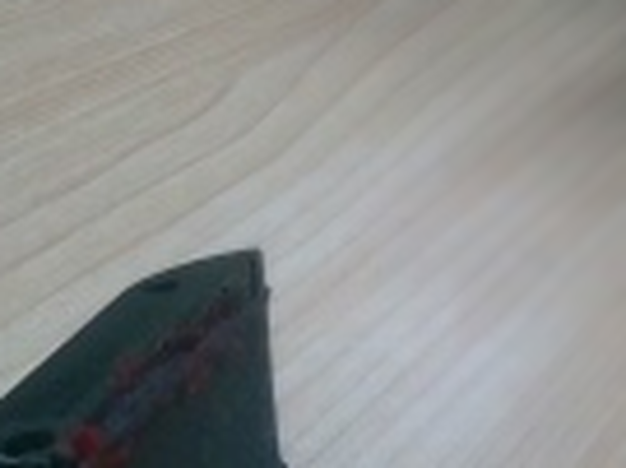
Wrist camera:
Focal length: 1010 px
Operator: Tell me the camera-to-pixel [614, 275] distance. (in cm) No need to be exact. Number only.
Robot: 17
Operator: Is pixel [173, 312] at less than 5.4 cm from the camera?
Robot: No.
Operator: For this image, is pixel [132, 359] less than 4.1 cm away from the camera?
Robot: No.
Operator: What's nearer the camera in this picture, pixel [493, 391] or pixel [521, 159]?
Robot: pixel [493, 391]
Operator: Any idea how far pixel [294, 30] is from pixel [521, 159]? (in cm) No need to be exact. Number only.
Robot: 6
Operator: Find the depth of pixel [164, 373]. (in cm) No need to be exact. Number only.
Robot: 8
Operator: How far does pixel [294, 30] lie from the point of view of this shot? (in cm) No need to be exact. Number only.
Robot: 22
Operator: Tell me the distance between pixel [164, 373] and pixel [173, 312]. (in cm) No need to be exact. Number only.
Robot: 1
